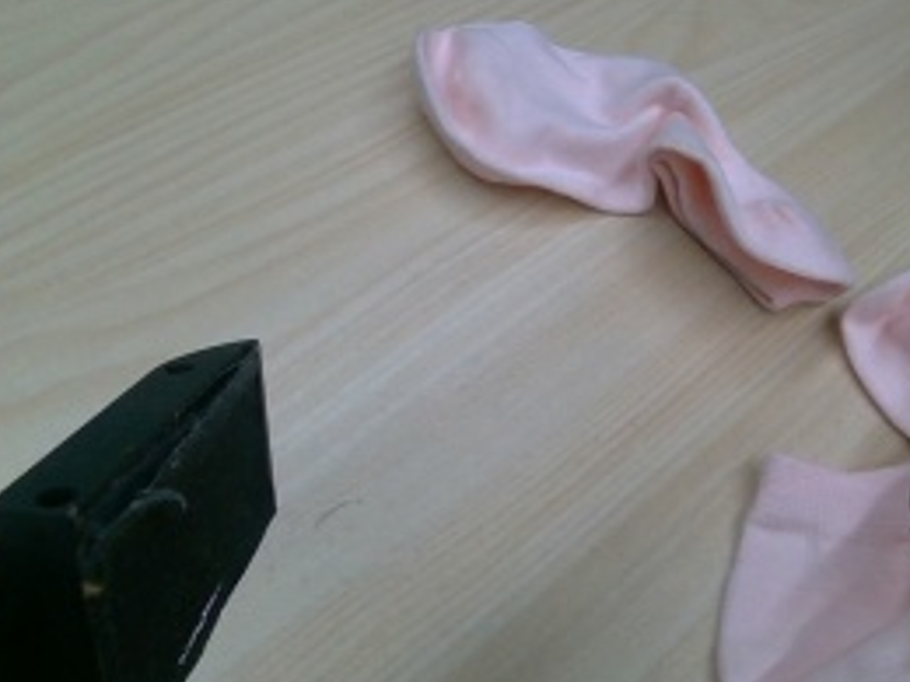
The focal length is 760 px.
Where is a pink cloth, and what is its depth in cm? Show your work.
Pixel: (579, 124)
Endpoints: (417, 50), (831, 238)
Size in pixels = √((831 - 417)² + (238 - 50)²) = 455 px
True size ≈ 13.9 cm
Distance from the camera = focal length × true size / size in pixels = 760 × 13.9 / 455 = 23.2 cm
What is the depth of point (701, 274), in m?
0.230
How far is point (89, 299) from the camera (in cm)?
20.0
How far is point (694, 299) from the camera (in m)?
0.224
